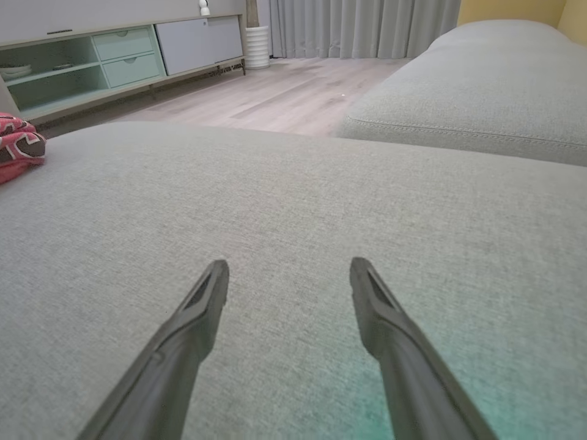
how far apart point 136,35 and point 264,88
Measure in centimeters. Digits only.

93.5

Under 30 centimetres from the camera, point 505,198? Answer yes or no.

yes

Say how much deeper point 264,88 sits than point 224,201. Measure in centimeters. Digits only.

225.8

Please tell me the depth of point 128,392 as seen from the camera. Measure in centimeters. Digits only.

5.6

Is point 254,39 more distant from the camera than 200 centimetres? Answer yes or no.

yes

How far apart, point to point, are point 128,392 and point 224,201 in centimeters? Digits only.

16.0

